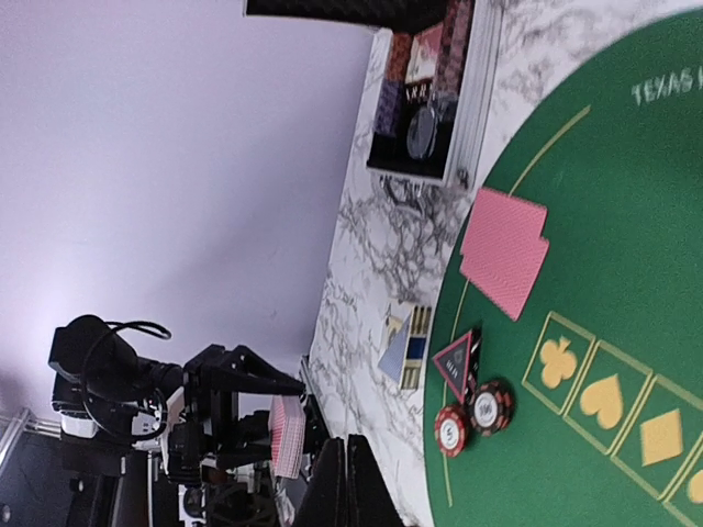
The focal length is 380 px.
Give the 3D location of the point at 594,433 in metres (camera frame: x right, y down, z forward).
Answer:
(0.152, 0.104, 0.177)

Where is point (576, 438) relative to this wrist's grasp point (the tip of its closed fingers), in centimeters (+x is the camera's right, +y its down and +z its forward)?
(14.5, 6.0, 9.5)

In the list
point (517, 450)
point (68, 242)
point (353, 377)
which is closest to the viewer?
point (517, 450)

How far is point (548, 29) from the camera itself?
0.238 m

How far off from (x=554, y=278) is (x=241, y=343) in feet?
2.260

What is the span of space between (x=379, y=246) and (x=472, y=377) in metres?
0.263

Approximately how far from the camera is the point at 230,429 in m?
0.319

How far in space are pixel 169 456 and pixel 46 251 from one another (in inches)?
24.84

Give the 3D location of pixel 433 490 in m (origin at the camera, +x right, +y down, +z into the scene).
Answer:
(0.088, 0.224, 0.317)

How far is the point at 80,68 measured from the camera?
0.514 meters

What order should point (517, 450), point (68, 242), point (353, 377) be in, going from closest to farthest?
1. point (517, 450)
2. point (353, 377)
3. point (68, 242)

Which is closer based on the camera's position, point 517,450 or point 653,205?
point 653,205

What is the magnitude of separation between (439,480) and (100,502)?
562.1 cm

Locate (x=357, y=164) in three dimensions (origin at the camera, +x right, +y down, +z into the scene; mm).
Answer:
(26, -168, 642)

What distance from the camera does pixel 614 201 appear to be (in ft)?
0.613

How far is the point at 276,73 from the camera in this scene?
0.624 metres

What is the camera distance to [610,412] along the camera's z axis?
0.559 feet

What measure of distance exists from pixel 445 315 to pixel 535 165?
16.4cm

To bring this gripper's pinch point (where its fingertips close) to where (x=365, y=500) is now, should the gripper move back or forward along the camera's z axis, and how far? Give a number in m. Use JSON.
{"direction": "back", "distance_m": 0.030}

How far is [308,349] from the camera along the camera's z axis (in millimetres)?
844

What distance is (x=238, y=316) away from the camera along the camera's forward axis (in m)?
0.769

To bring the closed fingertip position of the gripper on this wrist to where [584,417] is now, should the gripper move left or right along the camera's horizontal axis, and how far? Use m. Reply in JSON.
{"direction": "right", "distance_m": 0.148}

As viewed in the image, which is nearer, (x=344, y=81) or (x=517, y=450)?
(x=517, y=450)

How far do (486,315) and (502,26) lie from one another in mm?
272

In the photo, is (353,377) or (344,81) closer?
(353,377)

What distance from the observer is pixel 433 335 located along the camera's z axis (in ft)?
1.193

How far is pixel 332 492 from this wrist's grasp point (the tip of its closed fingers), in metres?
0.028
